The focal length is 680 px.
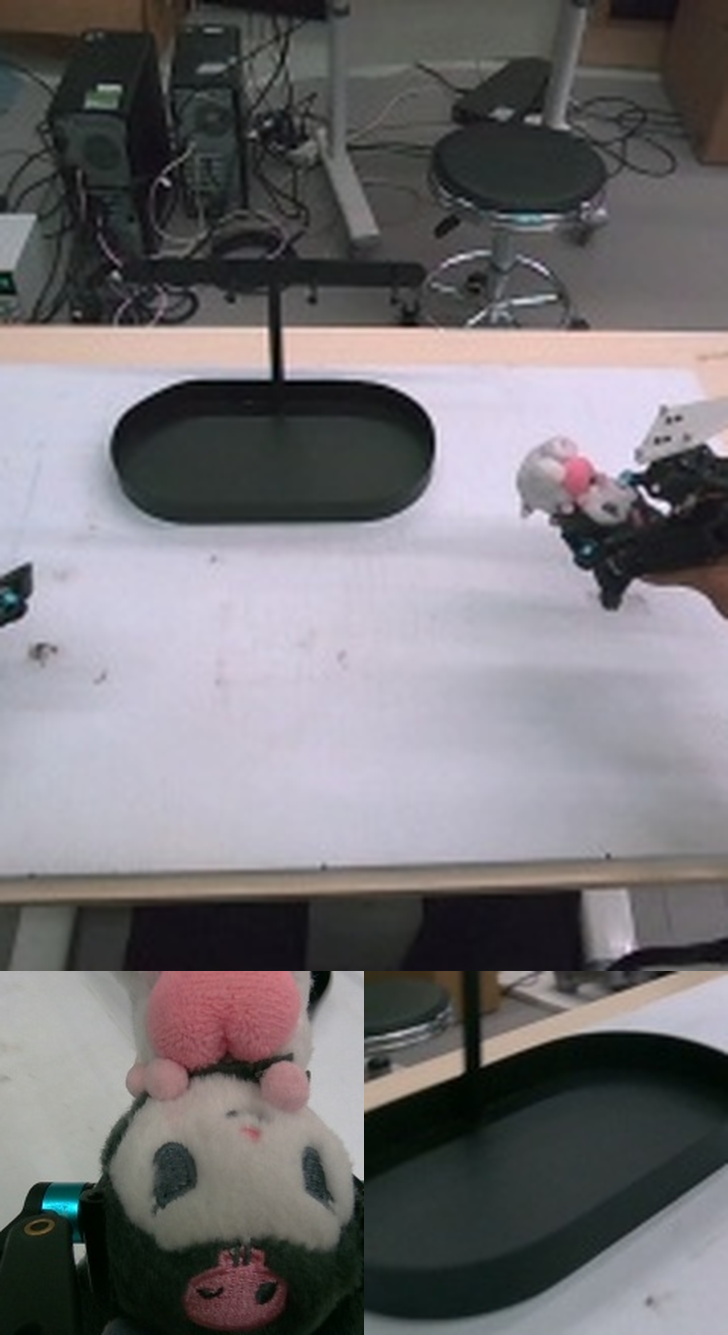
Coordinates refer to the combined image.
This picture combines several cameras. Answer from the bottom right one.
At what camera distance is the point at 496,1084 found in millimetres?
447

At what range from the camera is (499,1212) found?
0.350 meters

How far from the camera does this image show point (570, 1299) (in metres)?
0.295

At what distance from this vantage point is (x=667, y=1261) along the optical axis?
0.315 metres

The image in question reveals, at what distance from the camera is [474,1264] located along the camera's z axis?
0.272 m

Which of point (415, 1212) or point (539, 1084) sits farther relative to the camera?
point (539, 1084)

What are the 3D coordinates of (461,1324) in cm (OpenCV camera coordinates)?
(-3.5, 7.2, 28.3)

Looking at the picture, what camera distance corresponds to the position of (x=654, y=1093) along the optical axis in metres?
0.464

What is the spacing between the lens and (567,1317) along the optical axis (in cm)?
28.5

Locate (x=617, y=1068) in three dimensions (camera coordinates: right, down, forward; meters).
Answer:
(0.052, -0.061, 0.497)

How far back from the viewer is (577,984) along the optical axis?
8.710 ft

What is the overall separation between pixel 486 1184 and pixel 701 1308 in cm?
13.9

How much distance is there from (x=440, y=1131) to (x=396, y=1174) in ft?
0.164

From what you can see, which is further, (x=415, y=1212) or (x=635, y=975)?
(x=635, y=975)

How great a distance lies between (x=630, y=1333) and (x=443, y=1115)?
0.659 ft

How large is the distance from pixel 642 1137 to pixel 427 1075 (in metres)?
0.214

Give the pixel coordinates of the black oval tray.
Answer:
[399,1252]

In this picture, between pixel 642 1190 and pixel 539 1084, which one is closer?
pixel 642 1190
